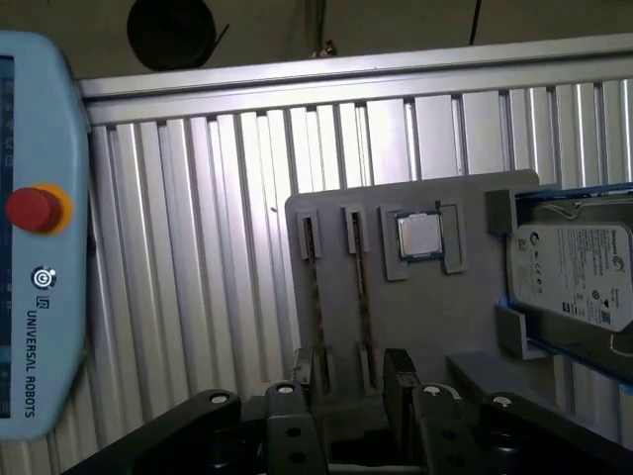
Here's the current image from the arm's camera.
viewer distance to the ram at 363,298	31.2 centimetres.
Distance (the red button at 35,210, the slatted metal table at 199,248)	11.2 centimetres.
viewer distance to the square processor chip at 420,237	30.1 centimetres.
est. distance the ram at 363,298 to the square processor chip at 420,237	6.6 centimetres.
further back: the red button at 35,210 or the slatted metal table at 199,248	The slatted metal table.
